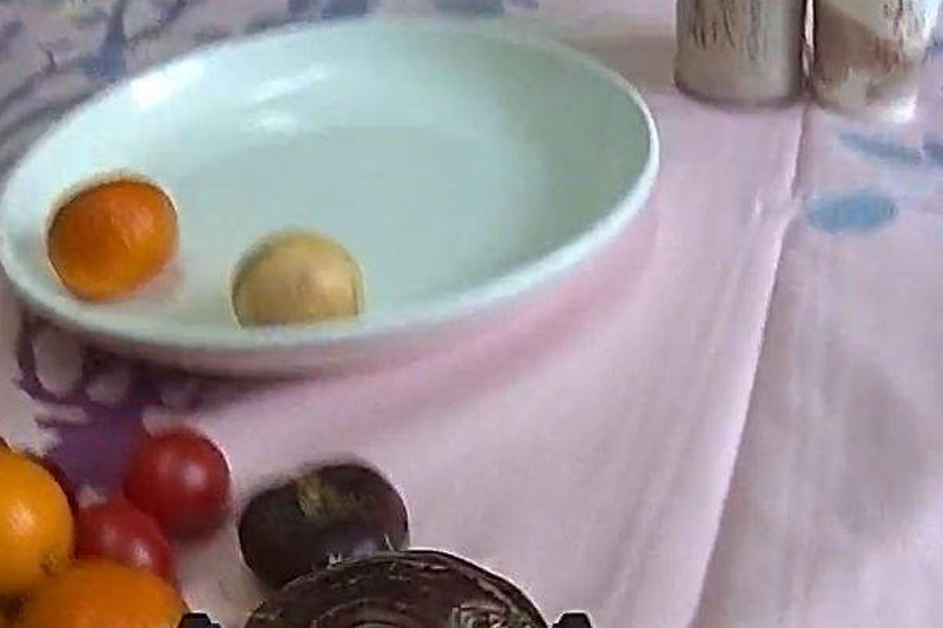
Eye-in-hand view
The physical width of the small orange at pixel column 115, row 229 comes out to 4.7 centimeters.
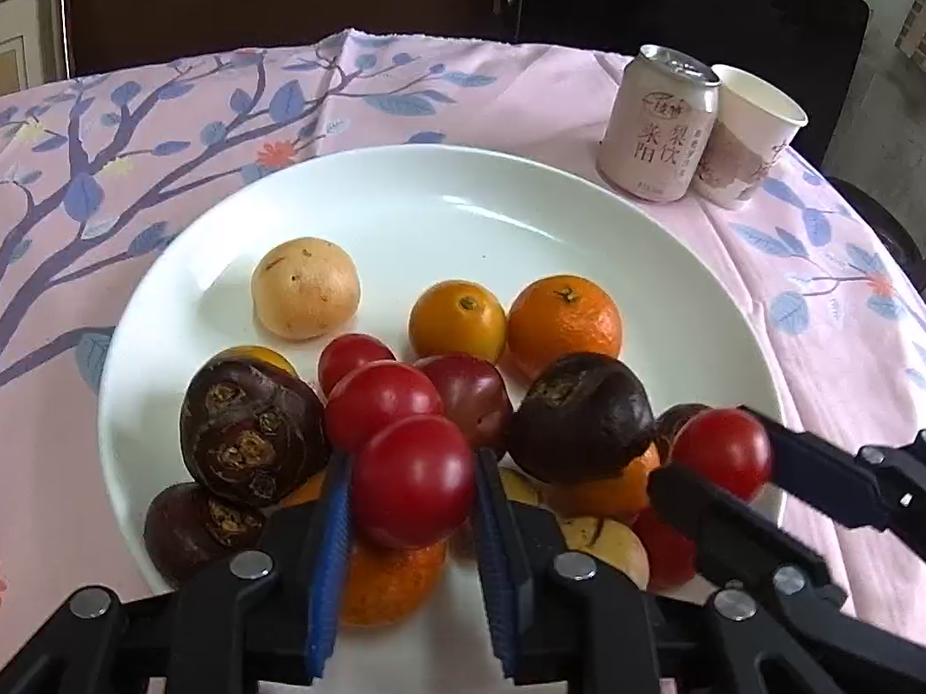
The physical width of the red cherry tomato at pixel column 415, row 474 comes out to 2.6 centimeters.
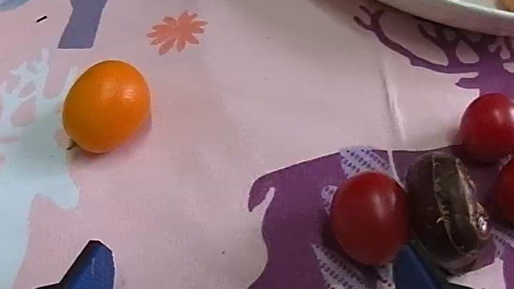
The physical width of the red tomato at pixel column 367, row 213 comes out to 2.6 centimeters.
